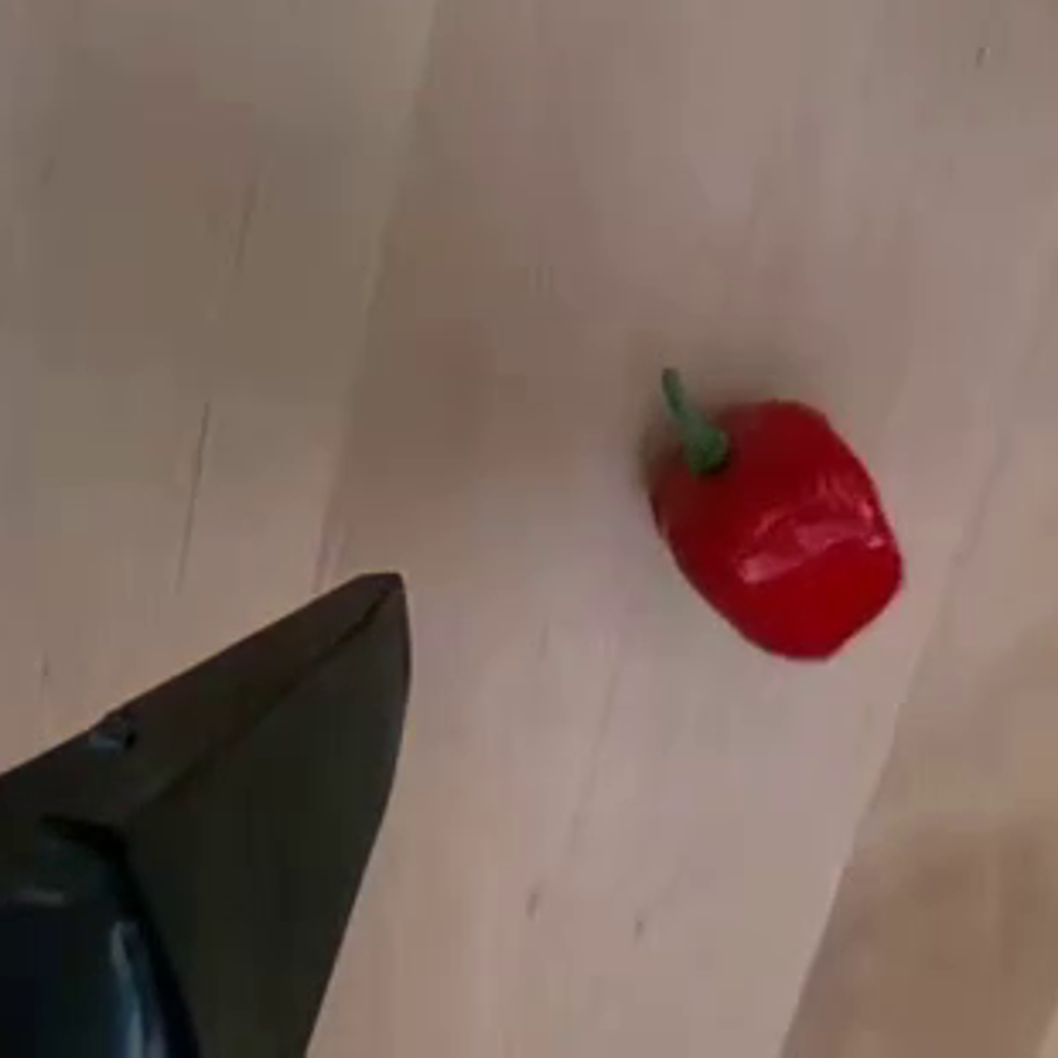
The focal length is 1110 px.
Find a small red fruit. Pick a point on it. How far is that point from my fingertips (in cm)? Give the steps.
Where the fingertips would meet: pixel (741, 633), depth ~ 10.9 cm
Small red fruit: pixel (776, 527), depth ~ 14.6 cm
Forward = object depth - fingertip depth = 14.6 - 10.9 = 3.7 cm
Right of the fingertips ~ 0.8 cm
Down from the fingertips ~ -0.8 cm
Distance = sqrt(forward**2 + right**2 + down**2) = sqrt(3.7**2 + 0.8**2 + (-0.8)**2) = 3.9 cm
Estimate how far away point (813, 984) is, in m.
0.191
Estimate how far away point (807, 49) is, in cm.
15.5
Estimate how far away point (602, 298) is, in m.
0.159
